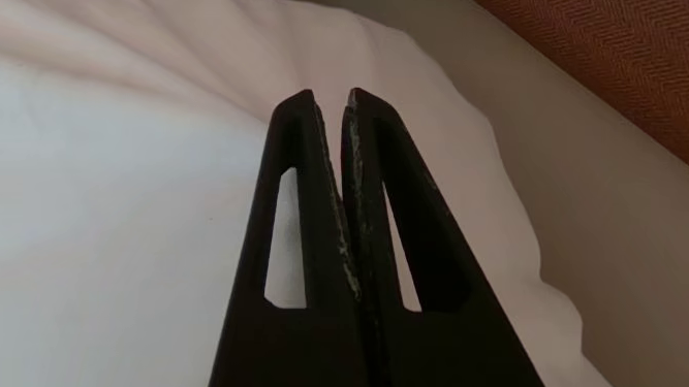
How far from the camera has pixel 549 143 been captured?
0.479 metres

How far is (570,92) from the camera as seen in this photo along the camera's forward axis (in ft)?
1.527

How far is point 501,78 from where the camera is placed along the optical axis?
19.52 inches

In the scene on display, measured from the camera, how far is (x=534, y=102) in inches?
18.96
